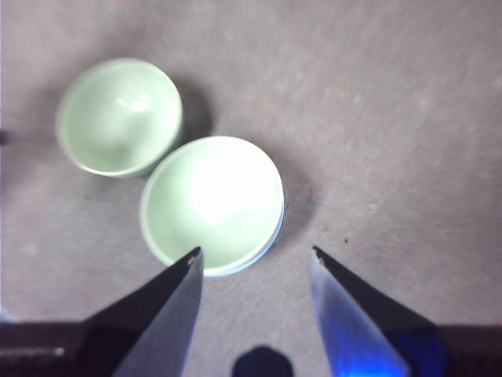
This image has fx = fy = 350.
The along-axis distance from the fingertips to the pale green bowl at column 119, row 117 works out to 32.5 cm.
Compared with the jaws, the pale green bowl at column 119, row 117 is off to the left.
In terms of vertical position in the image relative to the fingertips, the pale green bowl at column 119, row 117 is further up.
